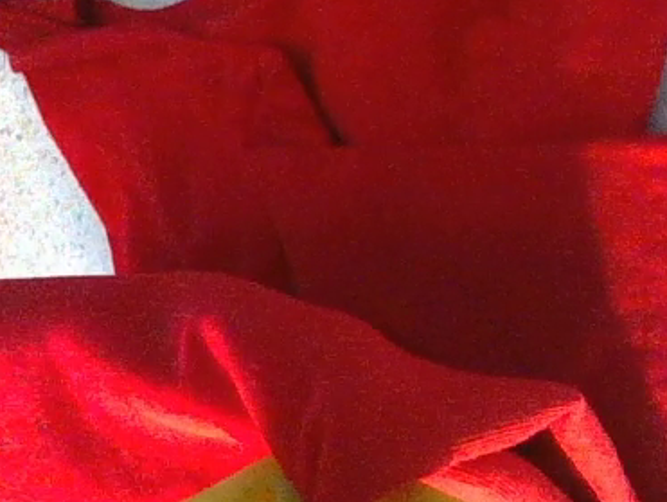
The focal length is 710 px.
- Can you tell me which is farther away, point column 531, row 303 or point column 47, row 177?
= point column 47, row 177
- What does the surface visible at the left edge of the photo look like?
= Pale, whitish and speckled
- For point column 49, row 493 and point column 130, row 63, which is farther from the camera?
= point column 130, row 63
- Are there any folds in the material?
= Yes, there are folds.
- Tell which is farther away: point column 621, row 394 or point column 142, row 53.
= point column 142, row 53
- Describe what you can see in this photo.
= Red fabric, which looks like a garment, fills most of the view and lies in folds on a pale surface. Part of it is in shadow and part is brightly lit. Something yellow shows at the bottom edge.
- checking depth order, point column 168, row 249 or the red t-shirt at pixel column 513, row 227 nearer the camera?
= red t-shirt at pixel column 513, row 227
